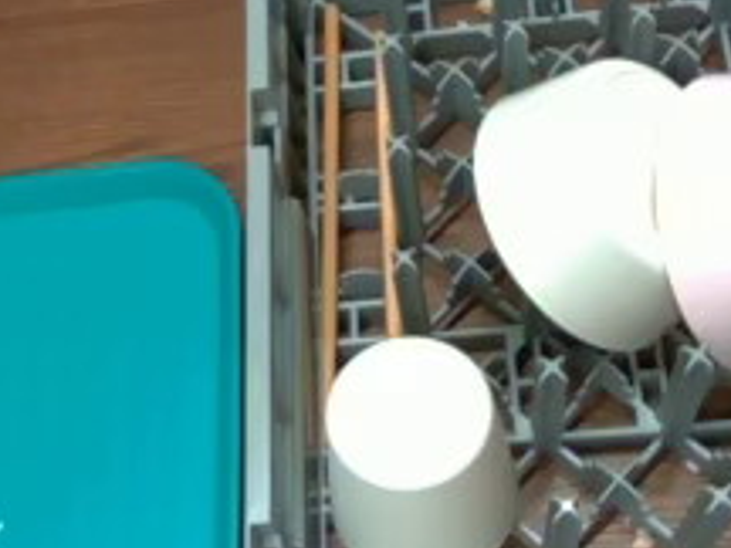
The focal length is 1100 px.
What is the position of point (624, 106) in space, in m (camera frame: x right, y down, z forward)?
(0.096, -0.062, 0.429)

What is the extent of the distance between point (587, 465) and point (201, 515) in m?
0.173

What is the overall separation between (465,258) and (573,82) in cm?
10.0

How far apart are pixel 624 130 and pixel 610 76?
2.6 cm

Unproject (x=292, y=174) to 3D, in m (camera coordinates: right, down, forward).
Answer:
(-0.034, -0.044, 0.505)

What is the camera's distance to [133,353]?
535mm

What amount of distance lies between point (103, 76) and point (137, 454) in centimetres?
22.9

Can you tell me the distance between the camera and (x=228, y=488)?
19.43 inches

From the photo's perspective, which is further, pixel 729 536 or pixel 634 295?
pixel 729 536

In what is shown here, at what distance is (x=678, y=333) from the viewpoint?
1.621 feet

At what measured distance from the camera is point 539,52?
1.824 feet

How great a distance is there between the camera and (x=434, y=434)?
0.364 meters

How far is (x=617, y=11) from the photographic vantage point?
551mm

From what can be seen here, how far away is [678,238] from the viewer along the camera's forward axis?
0.404 metres

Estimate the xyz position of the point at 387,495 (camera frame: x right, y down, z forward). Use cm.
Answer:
(0.7, 7.4, 36.3)

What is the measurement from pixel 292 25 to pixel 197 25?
0.092 meters

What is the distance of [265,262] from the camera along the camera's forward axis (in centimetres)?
43.3

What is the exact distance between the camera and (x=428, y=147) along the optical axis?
0.562 meters

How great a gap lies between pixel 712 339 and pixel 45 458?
1.001 ft
